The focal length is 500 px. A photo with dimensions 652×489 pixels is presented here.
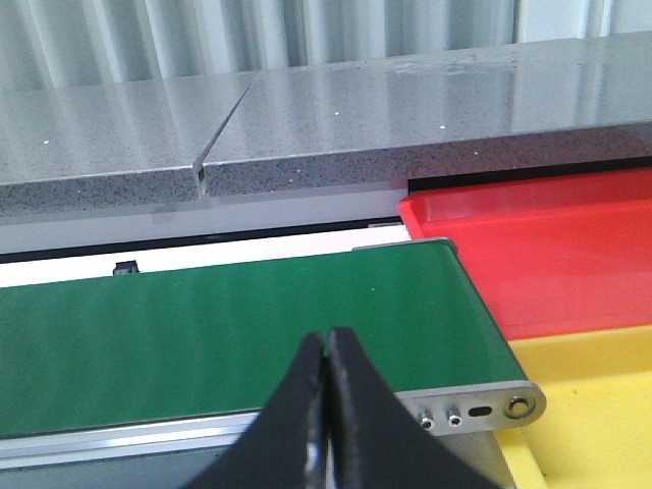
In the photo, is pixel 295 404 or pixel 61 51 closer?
pixel 295 404

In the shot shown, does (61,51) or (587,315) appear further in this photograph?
(61,51)

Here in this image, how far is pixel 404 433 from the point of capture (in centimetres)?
7.2

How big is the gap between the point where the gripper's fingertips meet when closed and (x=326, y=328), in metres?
0.189

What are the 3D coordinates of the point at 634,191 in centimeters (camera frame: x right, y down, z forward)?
(33.5, -4.5, 54.6)

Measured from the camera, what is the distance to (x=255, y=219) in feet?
1.865

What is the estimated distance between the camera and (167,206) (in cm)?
55.4

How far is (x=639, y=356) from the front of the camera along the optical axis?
0.334 metres

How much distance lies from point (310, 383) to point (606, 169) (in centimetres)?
56.3

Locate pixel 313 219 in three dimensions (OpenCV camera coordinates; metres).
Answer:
(-0.011, -0.015, 0.572)

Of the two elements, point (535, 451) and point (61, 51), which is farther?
point (61, 51)

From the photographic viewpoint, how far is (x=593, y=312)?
0.400 meters

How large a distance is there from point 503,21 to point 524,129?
0.640m

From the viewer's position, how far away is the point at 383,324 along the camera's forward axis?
0.990 ft

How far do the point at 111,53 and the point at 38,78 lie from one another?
18.9 cm

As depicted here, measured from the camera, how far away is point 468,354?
0.273m

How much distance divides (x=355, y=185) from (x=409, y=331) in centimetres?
27.8

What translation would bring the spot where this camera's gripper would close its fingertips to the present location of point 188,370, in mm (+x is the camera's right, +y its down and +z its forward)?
(-78, 46, 167)

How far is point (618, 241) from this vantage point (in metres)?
0.488

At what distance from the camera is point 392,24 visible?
106.5 centimetres

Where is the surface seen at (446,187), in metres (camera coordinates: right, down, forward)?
(0.137, -0.049, 0.555)

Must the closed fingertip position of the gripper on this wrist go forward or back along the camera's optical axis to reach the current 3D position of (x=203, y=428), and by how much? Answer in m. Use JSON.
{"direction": "forward", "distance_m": 0.136}

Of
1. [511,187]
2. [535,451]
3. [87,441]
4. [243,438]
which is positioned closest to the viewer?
[243,438]

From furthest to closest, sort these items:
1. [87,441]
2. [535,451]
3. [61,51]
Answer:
[61,51] > [535,451] > [87,441]

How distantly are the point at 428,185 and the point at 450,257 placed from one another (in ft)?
0.674

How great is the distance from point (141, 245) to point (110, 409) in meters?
0.338

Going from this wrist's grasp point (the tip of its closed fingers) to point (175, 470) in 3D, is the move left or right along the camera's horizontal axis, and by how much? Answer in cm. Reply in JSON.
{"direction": "left", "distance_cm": 8.0}
